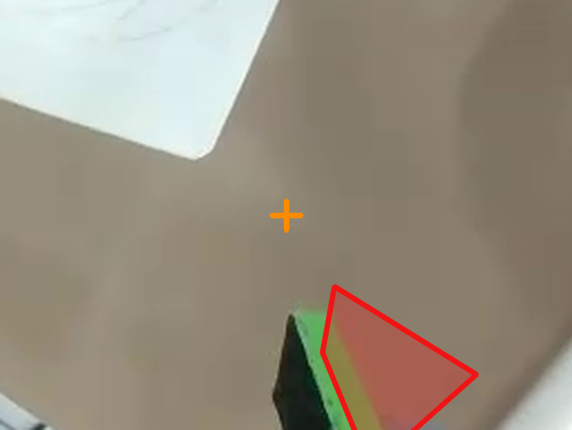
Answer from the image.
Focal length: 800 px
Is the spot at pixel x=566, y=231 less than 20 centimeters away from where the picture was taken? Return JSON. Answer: {"result": false}
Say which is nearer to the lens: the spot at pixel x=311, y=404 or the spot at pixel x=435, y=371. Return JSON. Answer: {"result": "spot at pixel x=311, y=404"}
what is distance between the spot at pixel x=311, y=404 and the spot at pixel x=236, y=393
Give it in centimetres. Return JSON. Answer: {"result_cm": 34.8}
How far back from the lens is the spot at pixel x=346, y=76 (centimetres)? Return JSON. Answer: {"result_cm": 40.0}
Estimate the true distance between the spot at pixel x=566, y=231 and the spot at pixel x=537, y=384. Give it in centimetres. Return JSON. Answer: {"result_cm": 8.7}
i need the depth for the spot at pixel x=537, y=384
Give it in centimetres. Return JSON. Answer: {"result_cm": 43.2}
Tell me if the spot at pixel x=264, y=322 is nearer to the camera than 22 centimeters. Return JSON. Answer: {"result": false}
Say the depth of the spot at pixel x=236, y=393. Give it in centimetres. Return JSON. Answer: {"result_cm": 46.2}
